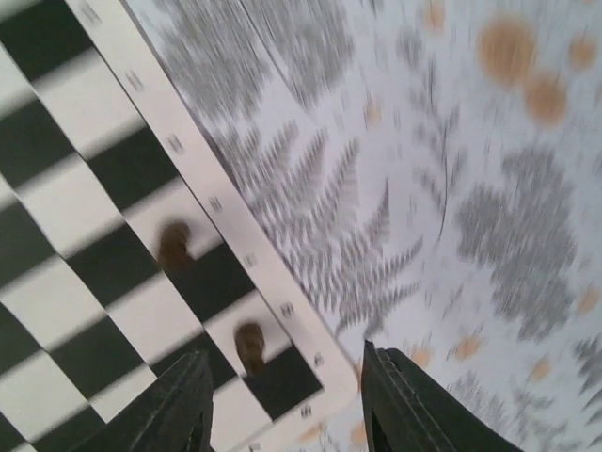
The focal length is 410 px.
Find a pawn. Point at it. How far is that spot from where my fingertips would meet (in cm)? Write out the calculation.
Where the fingertips would meet: pixel (295, 373), depth ≈ 9.5 cm
Pawn: pixel (250, 341), depth ≈ 23.1 cm
Ahead = object depth - fingertip depth = 23.1 - 9.5 = 13.6 cm
Right of the fingertips ≈ -2.3 cm
Down from the fingertips ≈ 3.0 cm
Distance = √(ahead² + right² + down²) = √(13.6² + (-2.3)² + 3.0²) = 14.1 cm
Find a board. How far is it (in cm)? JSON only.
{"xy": [51, 157], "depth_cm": 20.2}
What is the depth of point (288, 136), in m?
0.225
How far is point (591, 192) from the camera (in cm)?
26.7
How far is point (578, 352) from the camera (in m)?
0.281
